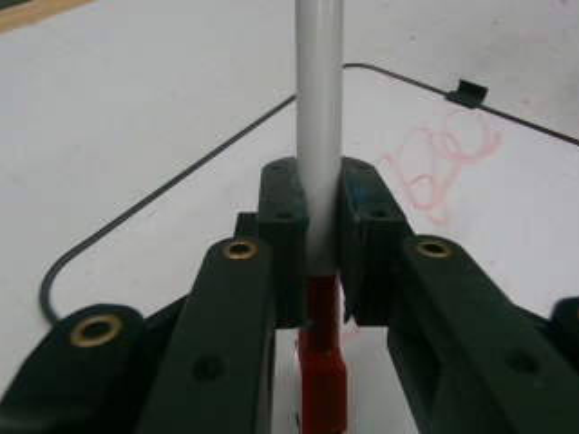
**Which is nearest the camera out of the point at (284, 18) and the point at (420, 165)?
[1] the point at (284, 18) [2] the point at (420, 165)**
[2] the point at (420, 165)

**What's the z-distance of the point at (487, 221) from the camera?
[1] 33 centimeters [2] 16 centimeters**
[2] 16 centimeters

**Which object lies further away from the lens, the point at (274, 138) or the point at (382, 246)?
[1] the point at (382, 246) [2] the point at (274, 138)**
[2] the point at (274, 138)

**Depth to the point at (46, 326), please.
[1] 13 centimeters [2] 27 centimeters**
[1] 13 centimeters

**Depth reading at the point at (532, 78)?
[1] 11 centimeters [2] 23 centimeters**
[2] 23 centimeters

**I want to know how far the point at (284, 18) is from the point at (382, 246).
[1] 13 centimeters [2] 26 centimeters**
[2] 26 centimeters

